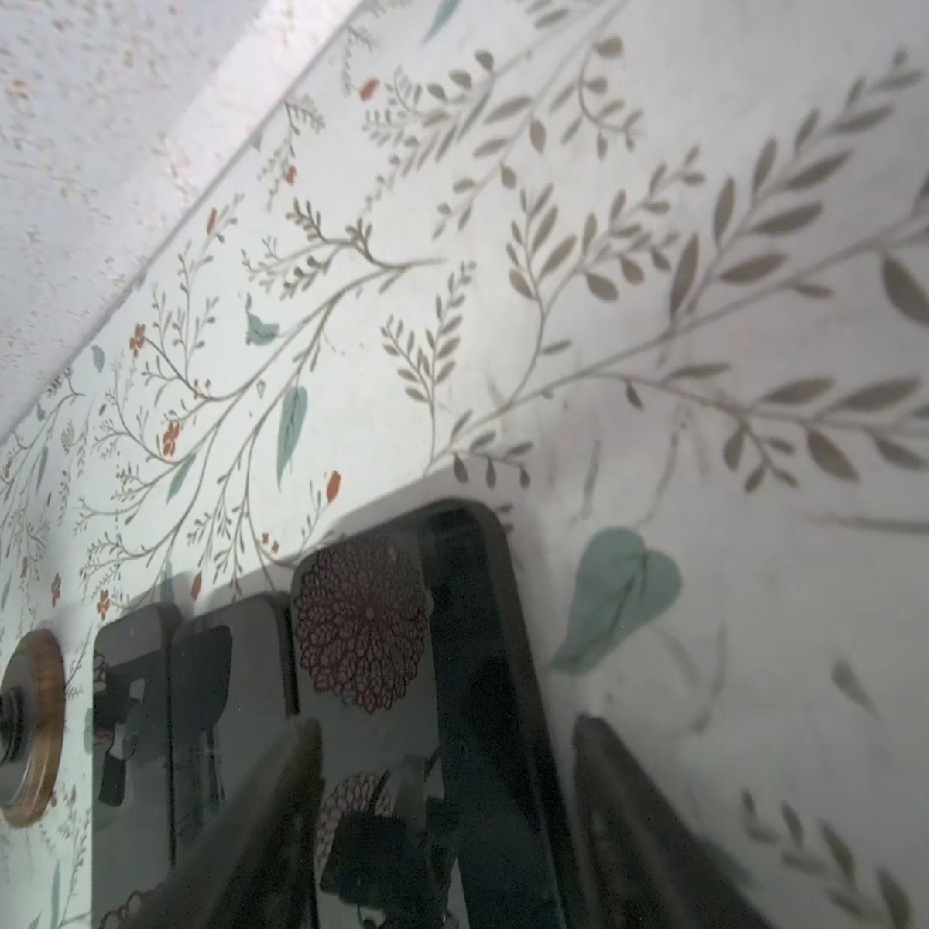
The black phone located at x=402, y=644, left or right of the fingertips, and how much (mm)?
left by 9 mm
How far forward is the black phone located at x=402, y=644, measured from the fingertips along where the gripper points (mm)?
26 mm
